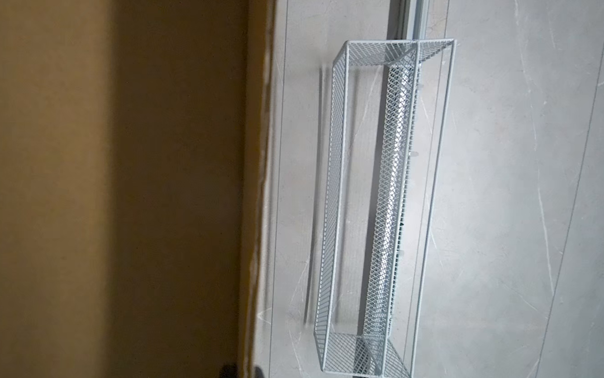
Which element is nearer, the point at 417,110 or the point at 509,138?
the point at 417,110

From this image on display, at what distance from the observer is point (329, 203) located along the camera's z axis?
54.1 cm

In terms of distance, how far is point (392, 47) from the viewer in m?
0.427

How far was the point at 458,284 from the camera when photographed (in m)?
0.604

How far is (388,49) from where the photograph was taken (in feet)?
1.436

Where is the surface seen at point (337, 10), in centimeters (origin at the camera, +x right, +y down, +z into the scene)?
(4.8, -25.9, 50.9)

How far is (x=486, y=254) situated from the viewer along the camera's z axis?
1.990 feet

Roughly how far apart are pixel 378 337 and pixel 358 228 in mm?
183

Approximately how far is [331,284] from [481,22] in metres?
0.459

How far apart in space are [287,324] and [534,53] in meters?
0.583

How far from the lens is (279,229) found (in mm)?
530

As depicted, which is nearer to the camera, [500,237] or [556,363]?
[500,237]

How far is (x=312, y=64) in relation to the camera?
510mm

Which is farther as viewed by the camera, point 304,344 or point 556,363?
point 556,363

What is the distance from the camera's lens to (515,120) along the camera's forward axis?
586 millimetres

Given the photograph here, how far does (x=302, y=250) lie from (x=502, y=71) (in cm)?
42.1

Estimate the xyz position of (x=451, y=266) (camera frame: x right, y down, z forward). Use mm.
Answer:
(258, 133, 597)
